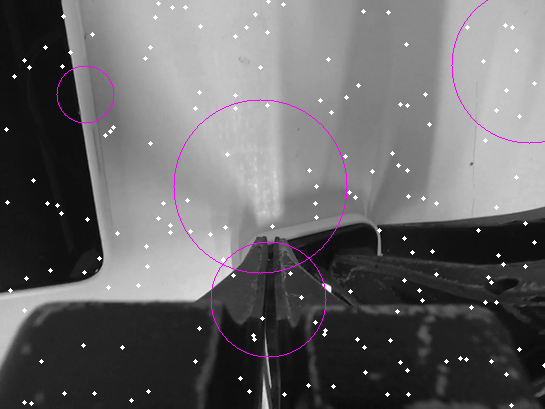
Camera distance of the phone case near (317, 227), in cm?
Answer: 16.7
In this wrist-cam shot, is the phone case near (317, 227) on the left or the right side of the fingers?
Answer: right
